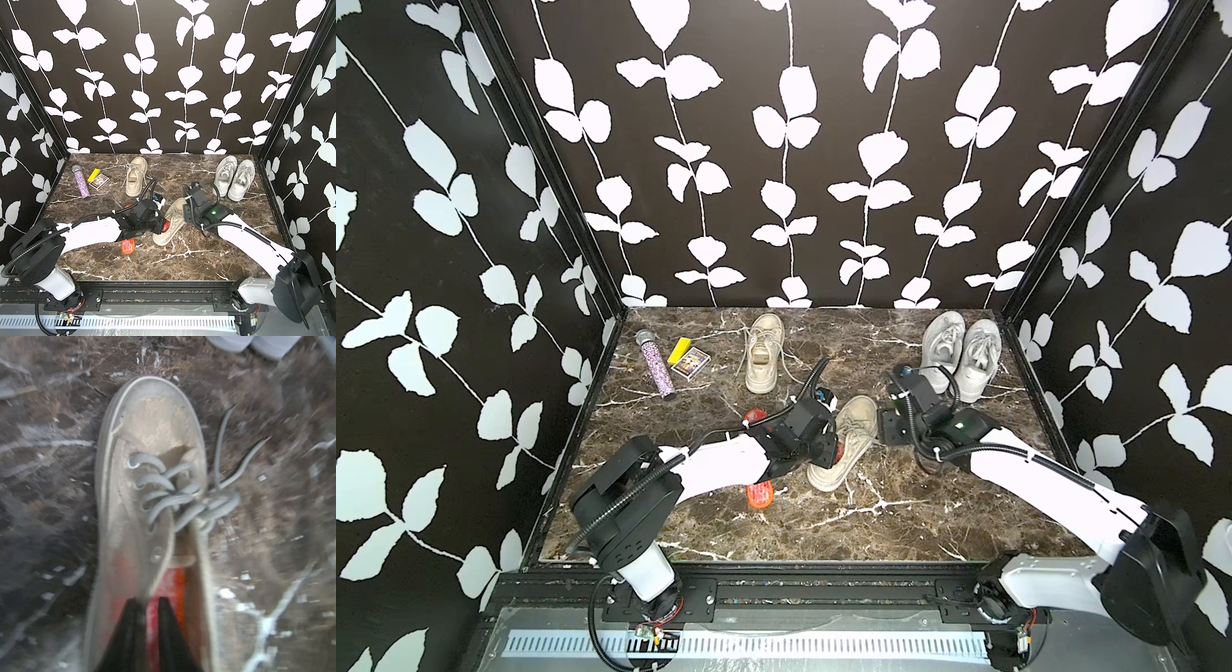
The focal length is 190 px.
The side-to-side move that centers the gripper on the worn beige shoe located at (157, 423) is 1.1 cm to the right.
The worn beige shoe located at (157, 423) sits 15.9 cm from the camera.
